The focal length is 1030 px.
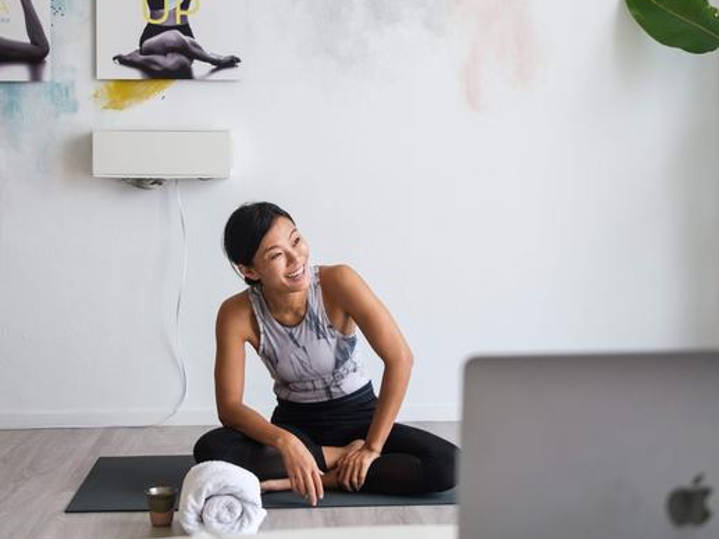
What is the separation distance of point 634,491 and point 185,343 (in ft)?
10.7

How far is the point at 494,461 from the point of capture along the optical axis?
73 centimetres

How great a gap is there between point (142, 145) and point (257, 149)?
0.44 metres

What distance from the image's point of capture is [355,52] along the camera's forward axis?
3878 millimetres

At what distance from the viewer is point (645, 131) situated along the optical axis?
401 cm

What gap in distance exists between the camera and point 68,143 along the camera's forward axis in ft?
12.5

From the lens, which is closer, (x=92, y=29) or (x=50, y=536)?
(x=50, y=536)

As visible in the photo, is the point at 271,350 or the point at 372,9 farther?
the point at 372,9

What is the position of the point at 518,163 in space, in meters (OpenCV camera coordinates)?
(0.61, -0.41, 3.97)

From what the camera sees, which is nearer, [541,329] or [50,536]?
[50,536]

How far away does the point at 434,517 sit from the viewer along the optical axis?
2572 millimetres

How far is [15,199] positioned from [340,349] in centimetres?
168

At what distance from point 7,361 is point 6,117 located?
35.7 inches

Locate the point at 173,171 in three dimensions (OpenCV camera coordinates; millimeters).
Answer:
(-671, -353, 3702)

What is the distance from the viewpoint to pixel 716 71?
4011 mm

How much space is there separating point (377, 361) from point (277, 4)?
1.39 meters

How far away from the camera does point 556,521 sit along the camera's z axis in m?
0.73

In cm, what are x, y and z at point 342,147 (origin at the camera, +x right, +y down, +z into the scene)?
(-6, -46, 391)

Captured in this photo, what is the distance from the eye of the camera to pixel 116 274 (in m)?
3.84

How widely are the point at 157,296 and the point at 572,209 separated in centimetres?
161

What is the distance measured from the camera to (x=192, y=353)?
3871 mm
